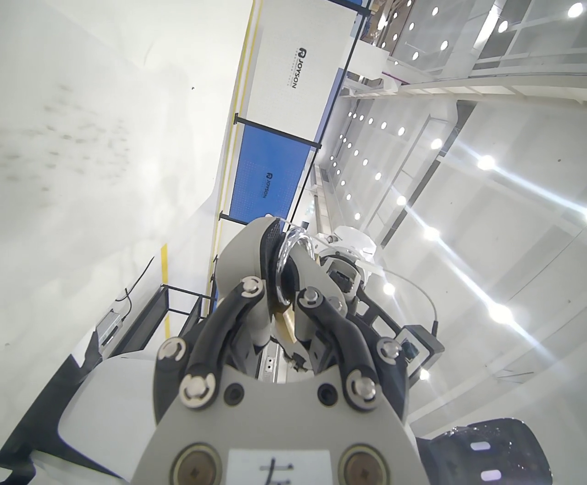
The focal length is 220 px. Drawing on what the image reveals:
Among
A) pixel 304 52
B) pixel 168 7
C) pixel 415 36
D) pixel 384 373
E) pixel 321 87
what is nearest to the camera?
pixel 384 373

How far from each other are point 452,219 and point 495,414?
571.9cm

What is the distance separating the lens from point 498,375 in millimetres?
5409

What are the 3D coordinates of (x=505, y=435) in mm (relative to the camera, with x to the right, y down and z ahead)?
(444, 389, 383)

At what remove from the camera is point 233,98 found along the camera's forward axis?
2584 millimetres

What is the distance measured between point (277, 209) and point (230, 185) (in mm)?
817

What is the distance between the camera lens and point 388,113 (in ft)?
29.953

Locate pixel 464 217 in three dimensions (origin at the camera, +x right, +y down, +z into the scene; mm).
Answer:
(5968, -857, 7084)

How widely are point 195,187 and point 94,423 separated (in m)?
0.449

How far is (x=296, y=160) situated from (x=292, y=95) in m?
0.795

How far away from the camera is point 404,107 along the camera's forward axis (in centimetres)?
853.4

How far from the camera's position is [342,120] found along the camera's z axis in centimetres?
983.0

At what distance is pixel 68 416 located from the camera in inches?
12.15

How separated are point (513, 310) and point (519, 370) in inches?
59.78

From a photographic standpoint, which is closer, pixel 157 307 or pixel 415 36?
pixel 157 307

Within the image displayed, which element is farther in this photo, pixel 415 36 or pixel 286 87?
pixel 415 36

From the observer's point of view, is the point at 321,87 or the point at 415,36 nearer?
the point at 321,87

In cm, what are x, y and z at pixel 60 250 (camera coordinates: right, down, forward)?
(-19.9, 0.7, 18.2)

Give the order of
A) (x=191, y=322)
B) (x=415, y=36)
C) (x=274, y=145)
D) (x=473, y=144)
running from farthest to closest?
(x=415, y=36) > (x=473, y=144) > (x=274, y=145) > (x=191, y=322)

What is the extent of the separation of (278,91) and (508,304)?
7.676 metres

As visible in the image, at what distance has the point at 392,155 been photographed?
8647mm

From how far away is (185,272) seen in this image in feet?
9.240

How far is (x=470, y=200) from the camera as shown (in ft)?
22.875
